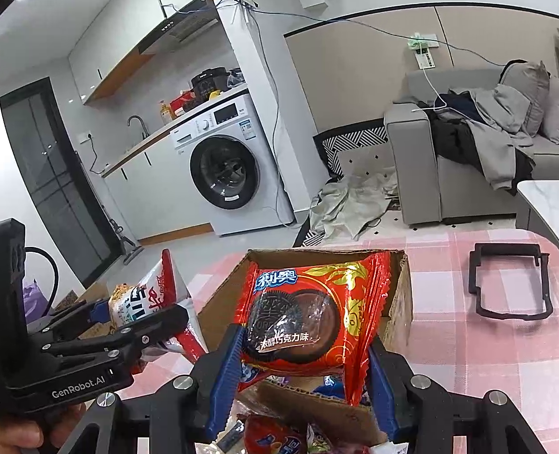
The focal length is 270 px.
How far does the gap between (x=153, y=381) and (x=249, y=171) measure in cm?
131.1

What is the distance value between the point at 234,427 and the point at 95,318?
17.1 centimetres

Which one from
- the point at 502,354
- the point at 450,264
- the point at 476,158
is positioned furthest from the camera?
the point at 476,158

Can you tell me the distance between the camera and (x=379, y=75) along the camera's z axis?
4.849 feet

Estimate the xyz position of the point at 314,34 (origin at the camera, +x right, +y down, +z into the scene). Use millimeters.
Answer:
(199, -1303, 1484)

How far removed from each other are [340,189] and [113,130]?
7.475 ft

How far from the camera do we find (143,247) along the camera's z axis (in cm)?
247.6

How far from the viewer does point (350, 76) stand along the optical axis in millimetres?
1558

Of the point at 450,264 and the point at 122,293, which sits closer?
the point at 122,293

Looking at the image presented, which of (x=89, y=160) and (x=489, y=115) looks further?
(x=89, y=160)

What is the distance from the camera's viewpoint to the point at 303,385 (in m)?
0.252

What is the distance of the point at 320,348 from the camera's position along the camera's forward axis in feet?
0.288

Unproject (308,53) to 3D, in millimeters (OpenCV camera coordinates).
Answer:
(164, -1189, 1572)

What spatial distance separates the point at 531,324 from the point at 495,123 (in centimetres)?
113.0

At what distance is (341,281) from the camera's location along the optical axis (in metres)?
0.103

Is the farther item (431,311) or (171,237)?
(171,237)

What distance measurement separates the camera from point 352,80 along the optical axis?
5.143ft

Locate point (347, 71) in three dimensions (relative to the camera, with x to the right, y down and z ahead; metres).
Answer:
(0.415, -1.040, 1.548)

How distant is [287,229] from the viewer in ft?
5.346

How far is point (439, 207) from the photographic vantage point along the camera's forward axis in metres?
1.076

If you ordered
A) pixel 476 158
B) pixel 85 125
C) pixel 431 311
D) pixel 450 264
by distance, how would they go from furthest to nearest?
pixel 85 125 > pixel 476 158 > pixel 450 264 > pixel 431 311

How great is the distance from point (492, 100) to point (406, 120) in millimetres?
537

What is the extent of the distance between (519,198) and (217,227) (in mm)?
1720
